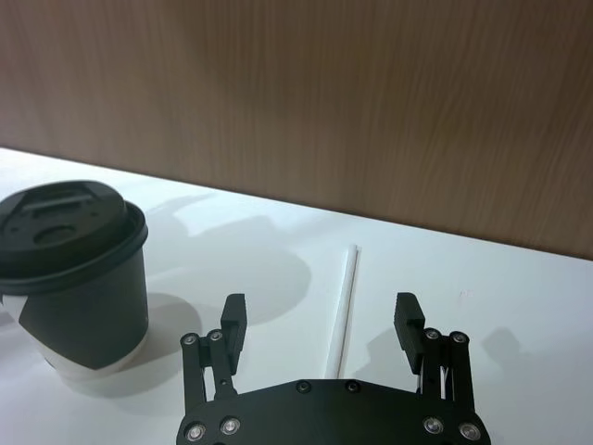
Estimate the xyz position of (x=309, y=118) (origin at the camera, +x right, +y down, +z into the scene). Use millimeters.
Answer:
(12, -112, 389)

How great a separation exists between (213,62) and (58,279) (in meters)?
0.29

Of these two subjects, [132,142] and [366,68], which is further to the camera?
[132,142]

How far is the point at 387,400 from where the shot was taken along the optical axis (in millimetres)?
109

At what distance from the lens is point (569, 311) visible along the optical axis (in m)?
0.31

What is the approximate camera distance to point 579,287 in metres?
0.33

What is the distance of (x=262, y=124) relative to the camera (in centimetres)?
40.9

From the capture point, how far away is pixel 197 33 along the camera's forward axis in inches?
14.90

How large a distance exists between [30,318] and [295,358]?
0.527 feet

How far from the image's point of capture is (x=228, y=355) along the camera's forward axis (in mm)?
147

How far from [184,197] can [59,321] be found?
274 millimetres

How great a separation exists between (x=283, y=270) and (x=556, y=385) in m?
0.22

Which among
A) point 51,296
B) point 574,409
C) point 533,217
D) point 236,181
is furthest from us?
point 236,181

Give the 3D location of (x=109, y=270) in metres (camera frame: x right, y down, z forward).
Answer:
(-0.099, 0.025, 0.190)

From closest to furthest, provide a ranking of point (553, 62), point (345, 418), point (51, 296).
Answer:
point (345, 418)
point (51, 296)
point (553, 62)

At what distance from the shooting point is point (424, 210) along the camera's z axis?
402 millimetres

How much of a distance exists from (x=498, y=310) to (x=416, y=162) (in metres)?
0.16

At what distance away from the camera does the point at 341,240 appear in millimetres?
384

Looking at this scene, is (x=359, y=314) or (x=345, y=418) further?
(x=359, y=314)

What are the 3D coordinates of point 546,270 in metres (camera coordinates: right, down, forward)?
(0.243, 0.047, 0.353)

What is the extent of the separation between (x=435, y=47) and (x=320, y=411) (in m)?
0.32

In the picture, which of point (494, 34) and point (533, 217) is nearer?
point (494, 34)

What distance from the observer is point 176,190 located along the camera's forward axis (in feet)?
1.54
